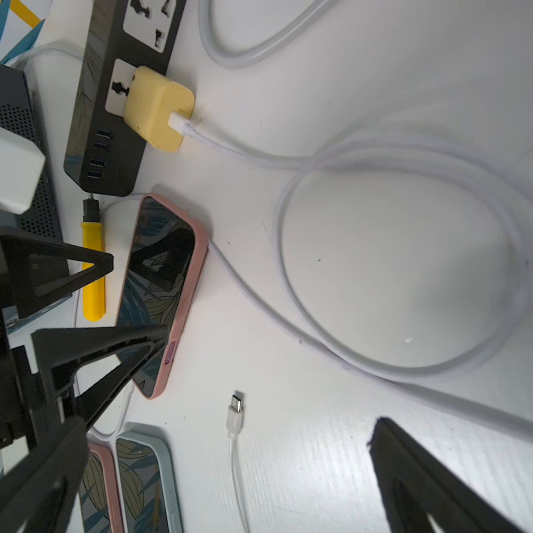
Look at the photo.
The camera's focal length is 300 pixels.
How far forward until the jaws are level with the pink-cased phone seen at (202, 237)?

Approximately 12.6 centimetres

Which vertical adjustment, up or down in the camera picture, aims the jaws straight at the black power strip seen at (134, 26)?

Up

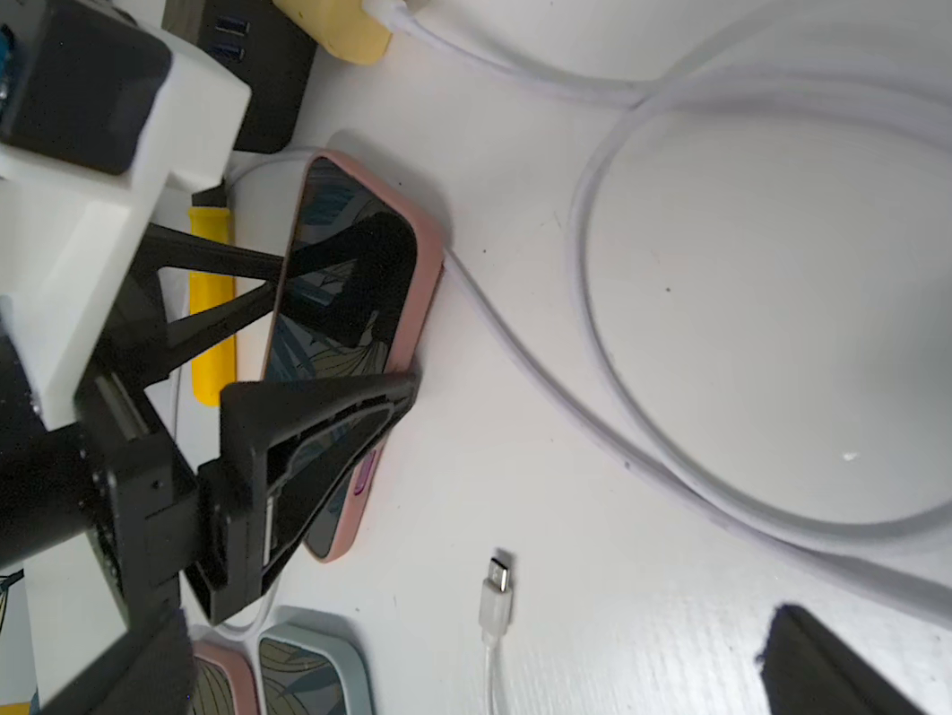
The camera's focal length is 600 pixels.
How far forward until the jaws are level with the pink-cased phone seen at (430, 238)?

Approximately 12.5 centimetres

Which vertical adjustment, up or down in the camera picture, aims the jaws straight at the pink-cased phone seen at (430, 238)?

Up

